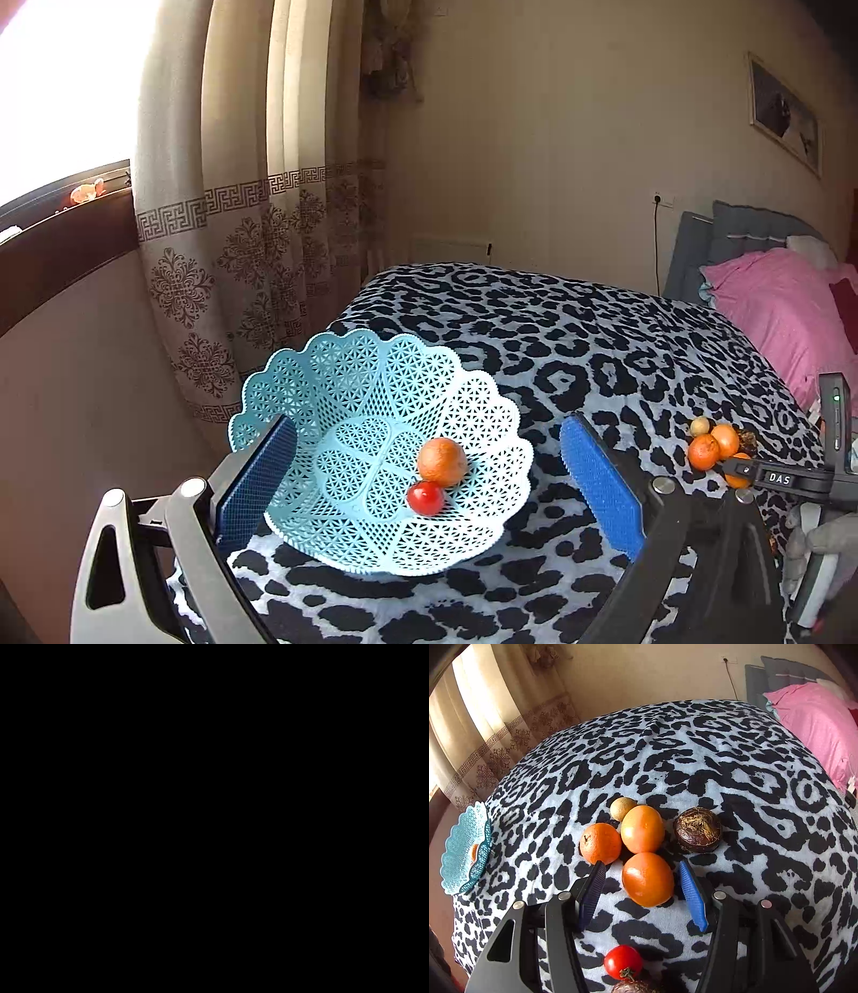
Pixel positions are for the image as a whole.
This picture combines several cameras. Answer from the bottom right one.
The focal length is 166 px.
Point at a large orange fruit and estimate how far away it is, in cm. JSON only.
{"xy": [642, 829], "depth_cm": 12.8}
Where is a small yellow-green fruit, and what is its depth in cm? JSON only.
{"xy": [622, 808], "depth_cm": 16.1}
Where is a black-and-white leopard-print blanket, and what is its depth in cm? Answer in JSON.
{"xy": [697, 756], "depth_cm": 20.2}
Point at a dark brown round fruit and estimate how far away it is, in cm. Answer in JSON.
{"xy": [698, 833], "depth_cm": 12.4}
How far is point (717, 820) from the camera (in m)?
0.129
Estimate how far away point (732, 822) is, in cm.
14.1
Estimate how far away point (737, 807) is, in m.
0.148
